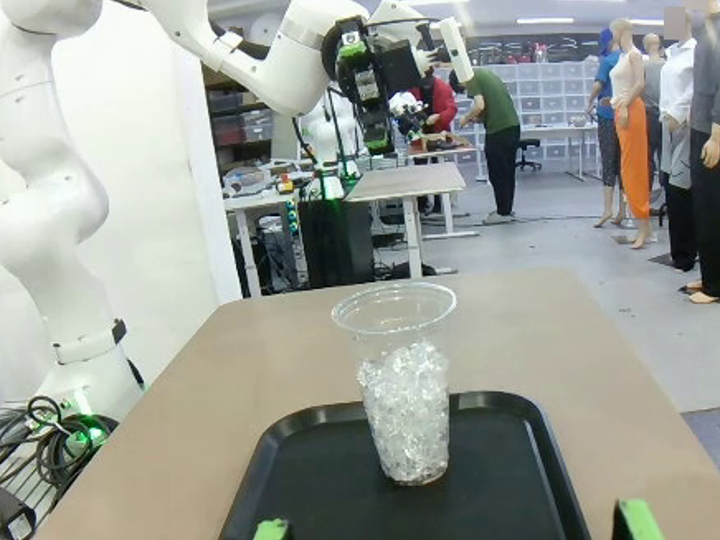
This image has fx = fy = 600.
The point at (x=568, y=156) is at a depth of 597 centimetres.
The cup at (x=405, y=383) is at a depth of 42 centimetres.
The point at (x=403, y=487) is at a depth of 44 centimetres.
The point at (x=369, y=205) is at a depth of 371 centimetres.
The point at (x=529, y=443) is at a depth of 46 centimetres.
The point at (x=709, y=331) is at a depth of 266 centimetres.
